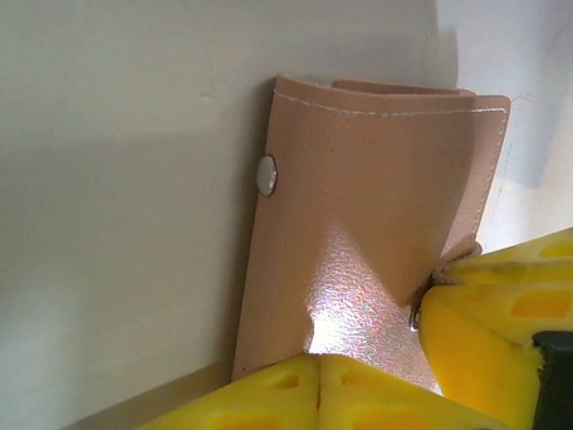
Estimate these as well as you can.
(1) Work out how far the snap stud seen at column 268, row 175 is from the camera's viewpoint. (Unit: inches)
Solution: Approximately 3.1 inches.
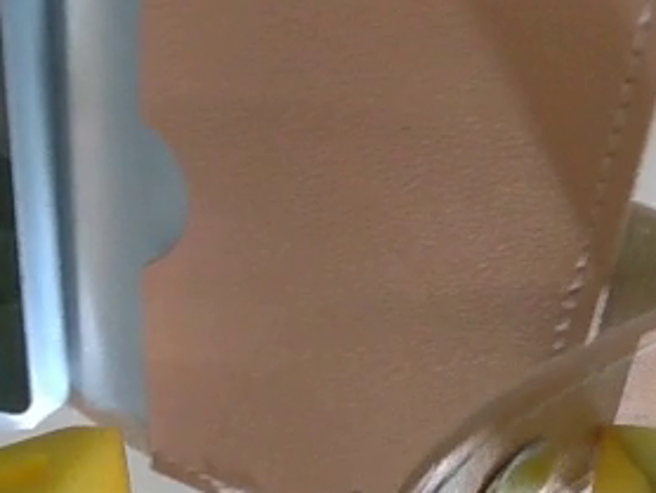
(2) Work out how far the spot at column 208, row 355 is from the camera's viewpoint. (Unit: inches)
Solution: Approximately 5.2 inches.
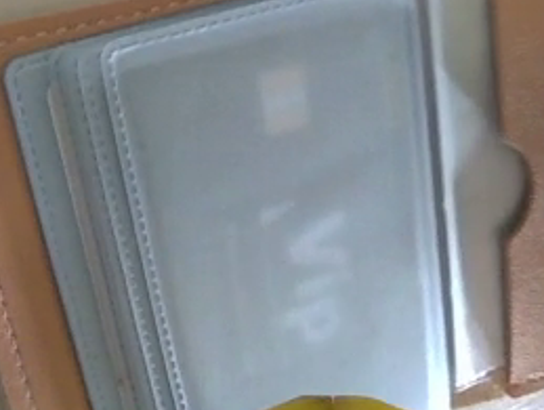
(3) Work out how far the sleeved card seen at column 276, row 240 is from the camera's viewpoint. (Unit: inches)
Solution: Approximately 5.5 inches.
